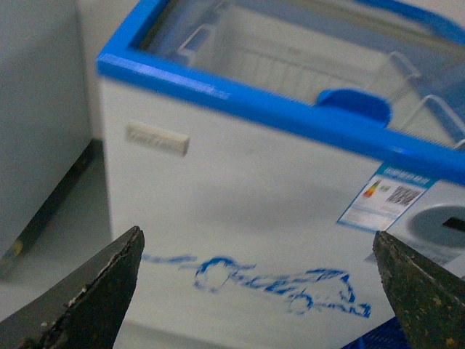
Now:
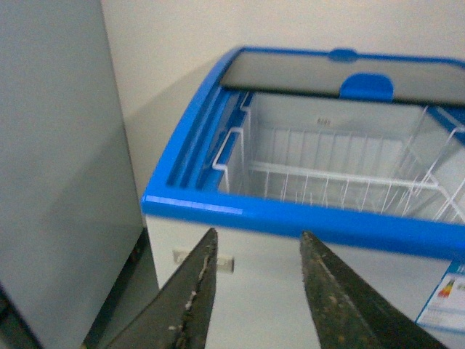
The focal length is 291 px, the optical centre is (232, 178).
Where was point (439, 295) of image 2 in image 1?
[364, 195]
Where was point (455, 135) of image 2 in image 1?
[409, 80]
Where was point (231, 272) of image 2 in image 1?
[182, 155]
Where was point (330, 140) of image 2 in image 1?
[297, 71]
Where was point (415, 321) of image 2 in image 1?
[339, 218]
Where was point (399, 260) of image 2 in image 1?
[340, 157]
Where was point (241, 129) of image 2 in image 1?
[214, 28]
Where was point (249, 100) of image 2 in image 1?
[224, 6]
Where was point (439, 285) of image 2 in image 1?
[366, 185]
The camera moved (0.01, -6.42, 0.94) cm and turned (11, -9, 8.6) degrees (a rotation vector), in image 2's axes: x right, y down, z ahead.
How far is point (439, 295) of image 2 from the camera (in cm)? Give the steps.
In image 1: (364, 195)
Lens distortion: small
Corrected for the turn = (364, 195) rotated by (-11, 9, -8.6) degrees = (434, 230)
Parallax in y = 230 - 295 = -65 px
Pixels from centre = 230 - 178 = 52 px
Depth = (focal length * move down - pixels from centre * move ahead) / parallax = (291 * (-6.42) - 52 * 0.94) / (-65) = (-1868.22 - 48.88) / (-65) = -1917.1 / (-65) = 29.5 cm
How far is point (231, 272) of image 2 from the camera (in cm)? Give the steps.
In image 1: (182, 155)
Lens distortion: small
Corrected for the turn = (182, 155) rotated by (-11, 9, -8.6) degrees = (229, 215)
Parallax in y = 215 - 272 = -57 px
Pixels from centre = 215 - 178 = 37 px
Depth = (focal length * move down - pixels from centre * move ahead) / parallax = (291 * (-6.42) - 37 * 0.94) / (-57) = (-1868.22 - 34.78) / (-57) = -1903 / (-57) = 33.4 cm
